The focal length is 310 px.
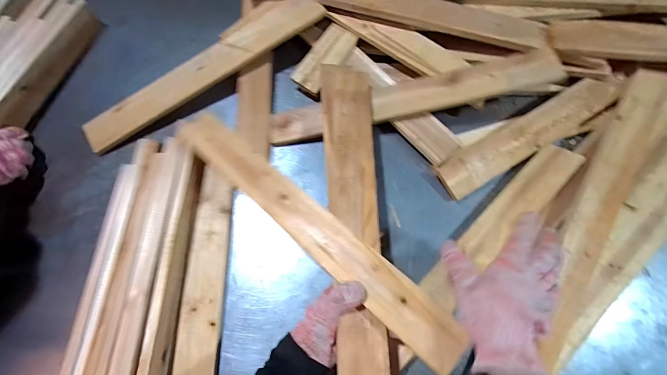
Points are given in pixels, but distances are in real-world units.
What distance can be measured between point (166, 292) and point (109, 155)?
11.91 inches

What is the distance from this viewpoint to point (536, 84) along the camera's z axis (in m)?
0.51

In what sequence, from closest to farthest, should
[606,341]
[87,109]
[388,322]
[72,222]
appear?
[388,322]
[606,341]
[72,222]
[87,109]

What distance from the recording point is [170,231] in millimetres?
471

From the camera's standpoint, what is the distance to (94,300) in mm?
442

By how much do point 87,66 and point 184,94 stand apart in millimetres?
255

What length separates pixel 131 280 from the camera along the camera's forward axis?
0.45 meters

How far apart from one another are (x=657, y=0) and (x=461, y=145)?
433 mm

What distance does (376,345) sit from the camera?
0.37m

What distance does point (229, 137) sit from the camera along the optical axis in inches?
18.59

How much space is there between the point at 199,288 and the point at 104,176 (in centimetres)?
28.3

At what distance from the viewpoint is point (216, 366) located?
0.46 metres

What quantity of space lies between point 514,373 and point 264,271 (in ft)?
1.17

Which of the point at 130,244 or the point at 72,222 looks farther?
the point at 72,222

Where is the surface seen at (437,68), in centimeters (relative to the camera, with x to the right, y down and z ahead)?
(18.5, -21.2, 55.6)

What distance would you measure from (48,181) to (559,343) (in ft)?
2.87

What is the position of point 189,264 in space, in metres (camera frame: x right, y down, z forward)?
(-0.231, 0.124, 0.501)

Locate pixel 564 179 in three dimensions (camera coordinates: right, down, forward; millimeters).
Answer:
(373, -13, 505)

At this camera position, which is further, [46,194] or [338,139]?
[46,194]

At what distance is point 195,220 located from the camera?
52.3cm

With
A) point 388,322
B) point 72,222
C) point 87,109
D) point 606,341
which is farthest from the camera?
point 87,109

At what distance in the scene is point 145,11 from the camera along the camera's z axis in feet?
2.25
